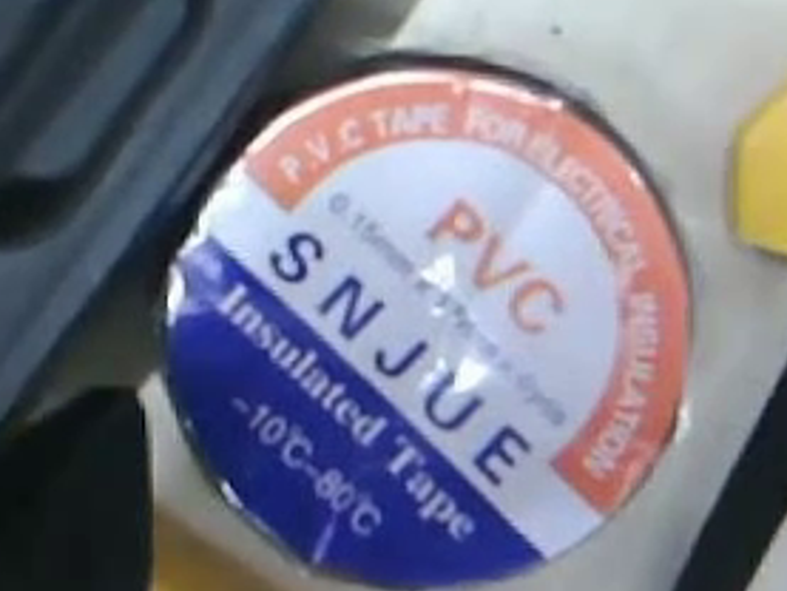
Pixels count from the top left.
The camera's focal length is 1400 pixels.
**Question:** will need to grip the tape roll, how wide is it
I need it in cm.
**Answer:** 5.0cm.

